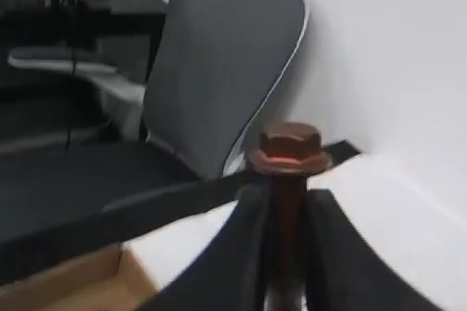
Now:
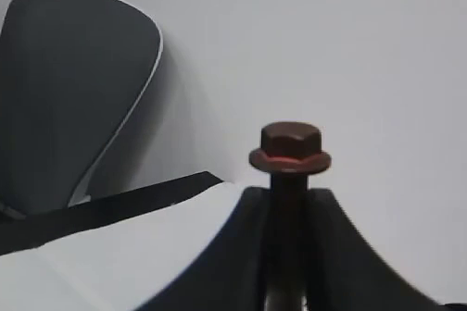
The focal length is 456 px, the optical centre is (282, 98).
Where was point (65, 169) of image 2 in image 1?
[224, 125]
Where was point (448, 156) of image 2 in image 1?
out of view
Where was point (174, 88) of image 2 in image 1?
[319, 55]
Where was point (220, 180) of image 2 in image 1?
[357, 152]
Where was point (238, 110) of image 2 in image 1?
[380, 83]
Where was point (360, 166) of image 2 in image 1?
out of view
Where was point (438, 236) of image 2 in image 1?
out of view
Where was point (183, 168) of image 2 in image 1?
[325, 132]
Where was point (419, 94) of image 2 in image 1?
out of view
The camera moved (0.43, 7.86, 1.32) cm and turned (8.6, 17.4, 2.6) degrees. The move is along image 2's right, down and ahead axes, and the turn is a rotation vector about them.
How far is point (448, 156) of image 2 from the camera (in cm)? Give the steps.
Same point in image 1: out of view, so can't triangulate
Depth by eye ≈ 66.5 cm
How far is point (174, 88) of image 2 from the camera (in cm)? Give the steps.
Same point in image 1: (319, 55)
Lens distortion: small
Corrected for the turn = (319, 55) rotated by (-8.6, -17.4, -2.6) degrees = (178, 125)
Disparity in y = 125 - 88 = 37 px
Pixels from centre = 125 - 98 = 27 px
Depth = (focal length · move down - pixels from centre · move ahead) / disparity = (456 · 7.86 - 27 · 1.32) / 37 = (3584.16 - 35.64) / 37 = 3548.52 / 37 = 95.9 cm
